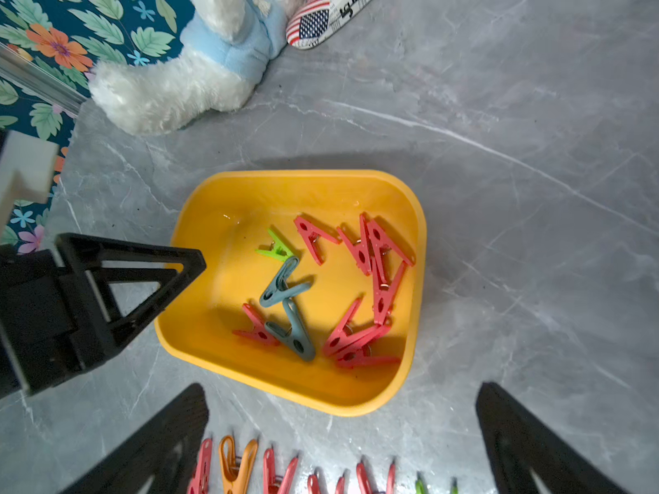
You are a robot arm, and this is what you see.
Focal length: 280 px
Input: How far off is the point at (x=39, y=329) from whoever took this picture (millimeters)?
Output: Roughly 132 mm
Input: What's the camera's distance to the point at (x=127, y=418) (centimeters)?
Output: Roughly 33.6 cm
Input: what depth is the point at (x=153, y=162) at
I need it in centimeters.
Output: Roughly 43.3 cm
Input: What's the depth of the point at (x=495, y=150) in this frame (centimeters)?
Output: Roughly 24.4 cm
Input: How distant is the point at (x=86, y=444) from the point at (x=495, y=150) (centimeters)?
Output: Roughly 55.3 cm
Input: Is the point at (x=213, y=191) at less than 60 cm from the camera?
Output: Yes
